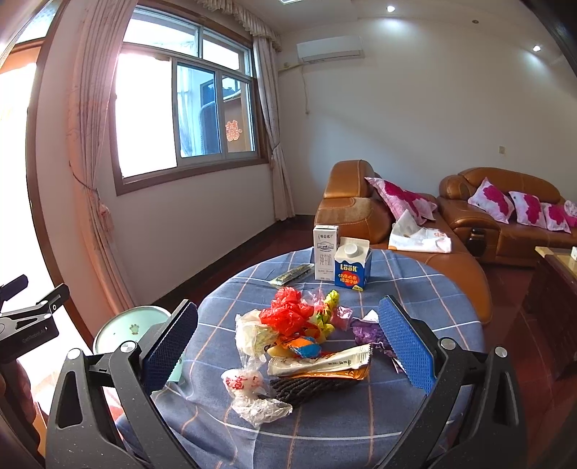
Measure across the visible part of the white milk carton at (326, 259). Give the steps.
True span: about 13.7 cm
Opposite edges: (326, 224), (326, 281)
Apparent span = 281 - 224 = 57 px
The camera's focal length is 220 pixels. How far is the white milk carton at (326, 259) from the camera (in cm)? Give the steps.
Distance from the camera = focal length * true span / apparent span = 220 * 13.7 / 57 = 52.9 cm
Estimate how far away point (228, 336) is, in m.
0.364
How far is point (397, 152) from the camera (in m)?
2.230
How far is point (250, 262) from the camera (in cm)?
206.6
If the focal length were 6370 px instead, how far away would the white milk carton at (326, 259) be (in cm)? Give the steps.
Distance from the camera = focal length * true span / apparent span = 6370 * 13.7 / 57 = 1531.0 cm
